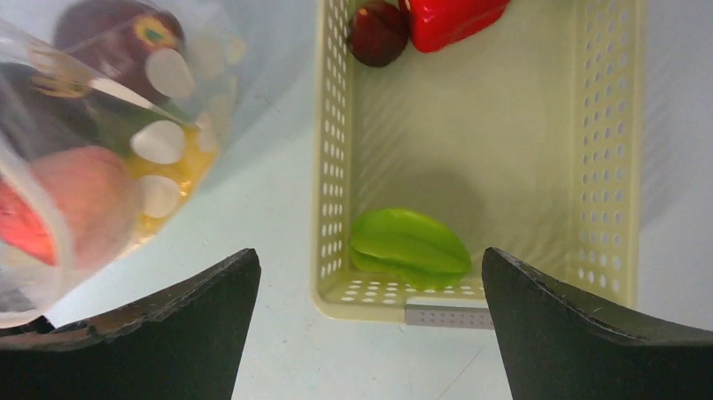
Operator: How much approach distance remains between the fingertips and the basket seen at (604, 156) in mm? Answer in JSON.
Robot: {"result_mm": 120}
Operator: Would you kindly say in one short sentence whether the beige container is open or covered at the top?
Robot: The beige container is open at the top.
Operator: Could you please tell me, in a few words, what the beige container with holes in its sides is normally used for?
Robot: Holding or storing items
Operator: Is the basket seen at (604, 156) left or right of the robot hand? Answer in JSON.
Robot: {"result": "right"}
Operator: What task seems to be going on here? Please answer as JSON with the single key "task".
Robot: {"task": "moving fruit- or vegetable-like items into or out of a basket"}
